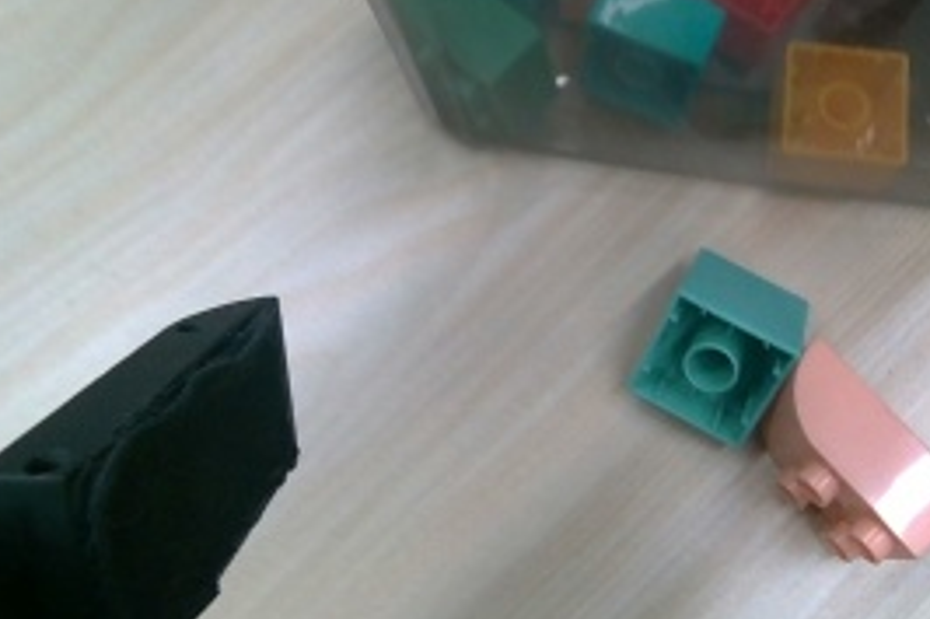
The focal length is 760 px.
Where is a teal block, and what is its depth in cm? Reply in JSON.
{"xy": [725, 351], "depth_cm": 17.9}
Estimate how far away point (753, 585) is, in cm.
18.6
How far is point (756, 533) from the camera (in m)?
0.190
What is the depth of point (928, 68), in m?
0.146
